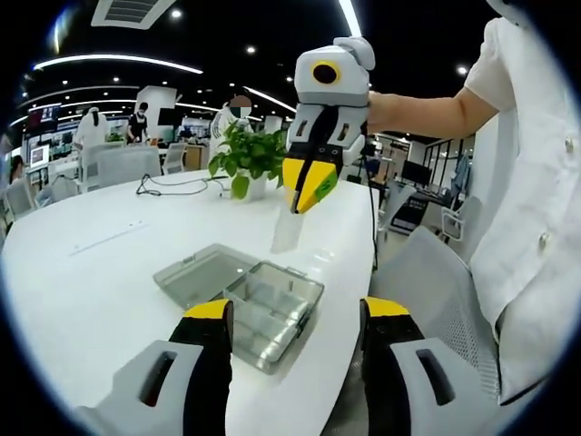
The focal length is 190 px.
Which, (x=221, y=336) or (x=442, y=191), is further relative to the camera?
(x=442, y=191)

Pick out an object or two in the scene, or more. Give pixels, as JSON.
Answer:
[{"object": "open plastic box", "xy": [300, 313]}, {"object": "divider", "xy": [288, 231]}]

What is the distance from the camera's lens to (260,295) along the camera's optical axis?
29.8cm

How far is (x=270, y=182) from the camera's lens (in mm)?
1152

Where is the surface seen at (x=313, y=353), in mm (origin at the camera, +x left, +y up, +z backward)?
(-25, -181, -206)

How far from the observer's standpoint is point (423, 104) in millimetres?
211

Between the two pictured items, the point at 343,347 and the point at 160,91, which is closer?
the point at 343,347

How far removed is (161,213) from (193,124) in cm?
538.1

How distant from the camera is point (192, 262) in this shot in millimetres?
304

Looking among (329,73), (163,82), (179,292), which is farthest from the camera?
(163,82)

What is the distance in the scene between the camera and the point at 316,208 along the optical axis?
2.638 feet

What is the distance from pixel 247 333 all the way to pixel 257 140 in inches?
24.96

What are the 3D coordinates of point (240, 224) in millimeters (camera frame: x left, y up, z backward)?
(158, -23, -540)

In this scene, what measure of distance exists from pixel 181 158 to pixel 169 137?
894 millimetres

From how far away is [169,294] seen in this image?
21.4 cm

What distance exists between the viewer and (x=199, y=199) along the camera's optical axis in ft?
2.219

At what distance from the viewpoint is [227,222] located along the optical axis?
21.05 inches

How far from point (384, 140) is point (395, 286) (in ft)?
19.436
